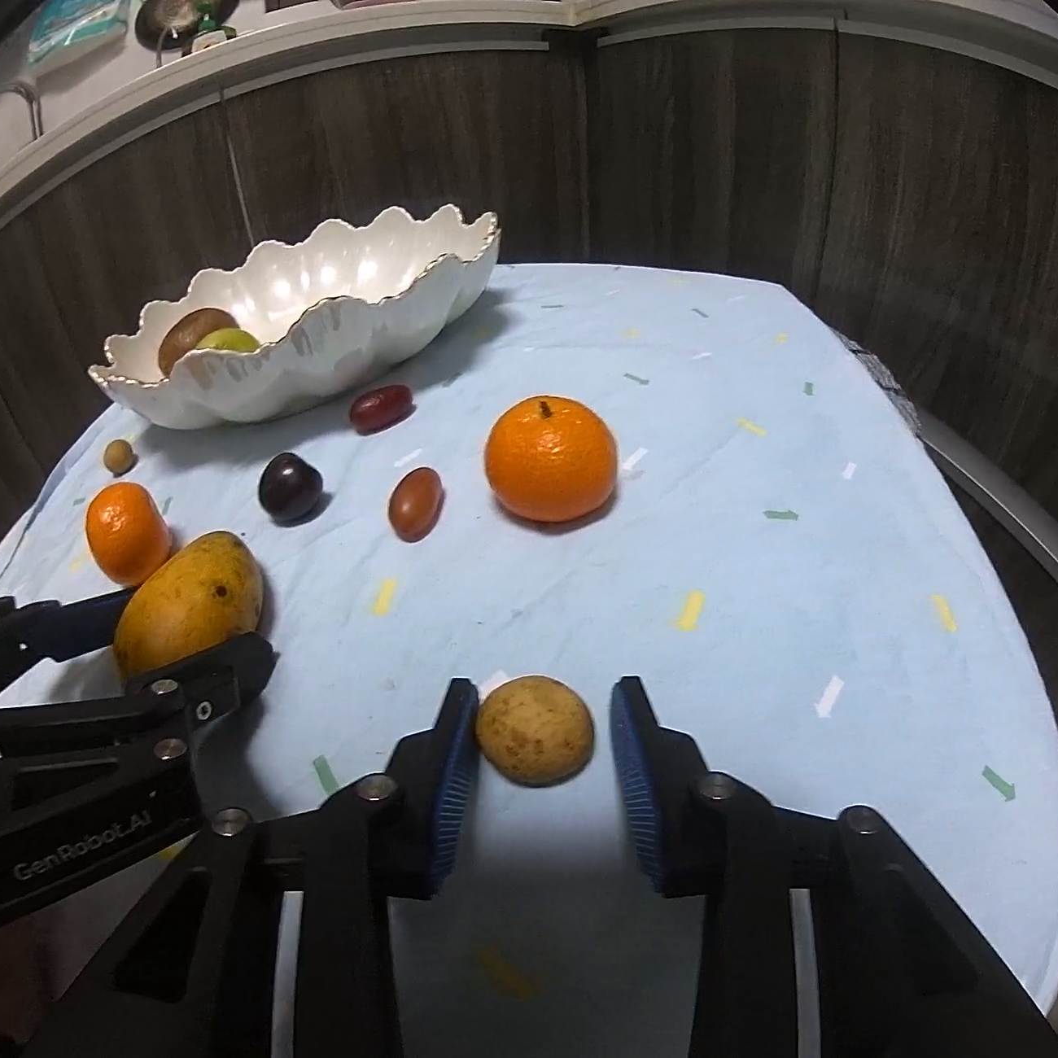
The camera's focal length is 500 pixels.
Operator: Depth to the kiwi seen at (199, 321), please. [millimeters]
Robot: 244 millimeters
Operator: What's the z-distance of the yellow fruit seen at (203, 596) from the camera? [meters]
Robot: 0.124 meters
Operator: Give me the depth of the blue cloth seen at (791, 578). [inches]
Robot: 5.9 inches
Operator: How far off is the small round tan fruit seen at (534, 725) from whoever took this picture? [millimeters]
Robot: 105 millimeters
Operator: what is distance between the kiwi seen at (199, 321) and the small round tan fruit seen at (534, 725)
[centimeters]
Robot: 32.6 centimeters
